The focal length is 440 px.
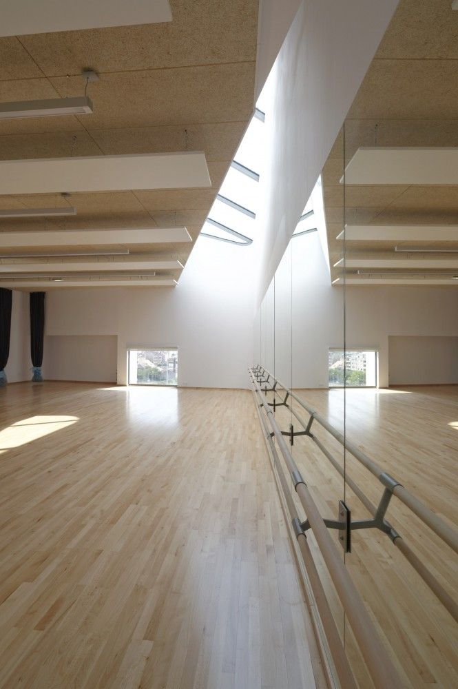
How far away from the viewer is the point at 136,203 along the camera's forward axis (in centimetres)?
645

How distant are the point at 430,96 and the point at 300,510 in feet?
9.98

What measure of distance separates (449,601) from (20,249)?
10374mm

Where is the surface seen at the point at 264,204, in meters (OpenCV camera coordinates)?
(0.67, -2.69, 8.49)

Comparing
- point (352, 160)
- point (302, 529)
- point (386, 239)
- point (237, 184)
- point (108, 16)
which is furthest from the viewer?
point (237, 184)

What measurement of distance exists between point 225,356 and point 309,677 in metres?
12.7

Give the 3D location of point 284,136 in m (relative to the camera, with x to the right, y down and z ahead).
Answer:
(0.54, -2.04, 4.34)

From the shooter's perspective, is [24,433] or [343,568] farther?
[24,433]

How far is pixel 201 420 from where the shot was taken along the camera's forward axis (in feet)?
27.3

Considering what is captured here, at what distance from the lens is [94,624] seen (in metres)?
2.14

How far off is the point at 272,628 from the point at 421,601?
66.4 inches

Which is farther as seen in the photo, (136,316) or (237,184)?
(136,316)

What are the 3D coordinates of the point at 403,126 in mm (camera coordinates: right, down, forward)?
(289, -362, 736)

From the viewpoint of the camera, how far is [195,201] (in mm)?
6398

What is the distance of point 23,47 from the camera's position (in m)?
3.05

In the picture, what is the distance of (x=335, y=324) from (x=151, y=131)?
3794 millimetres

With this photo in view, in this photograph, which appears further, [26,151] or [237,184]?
[237,184]

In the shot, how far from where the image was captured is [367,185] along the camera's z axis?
3.19 ft

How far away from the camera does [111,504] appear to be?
378cm

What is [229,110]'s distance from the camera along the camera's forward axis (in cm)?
388

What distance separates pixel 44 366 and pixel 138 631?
16045 millimetres

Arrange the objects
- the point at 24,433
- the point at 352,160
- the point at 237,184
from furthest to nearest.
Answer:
the point at 237,184 → the point at 24,433 → the point at 352,160

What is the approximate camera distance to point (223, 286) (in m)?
14.5
